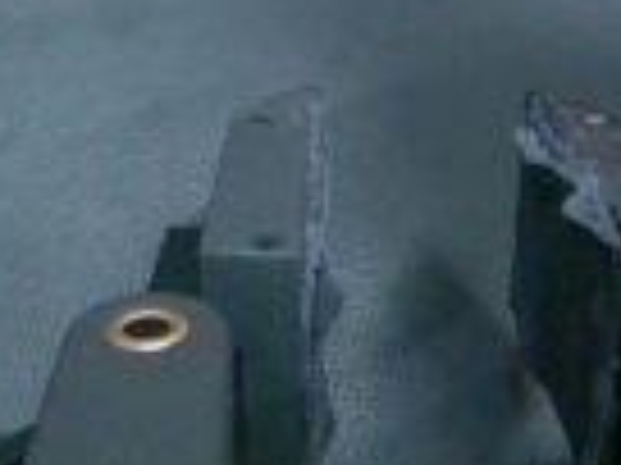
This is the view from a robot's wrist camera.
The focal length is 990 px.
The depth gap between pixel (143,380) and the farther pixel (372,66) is 2.9in.
